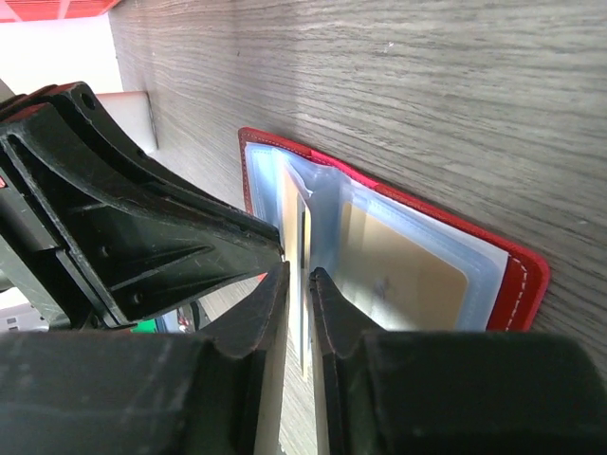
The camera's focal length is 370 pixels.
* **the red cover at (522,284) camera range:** 9.2 centimeters
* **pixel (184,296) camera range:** 18.0 centimeters
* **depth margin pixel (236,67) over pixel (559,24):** 13.8 centimeters
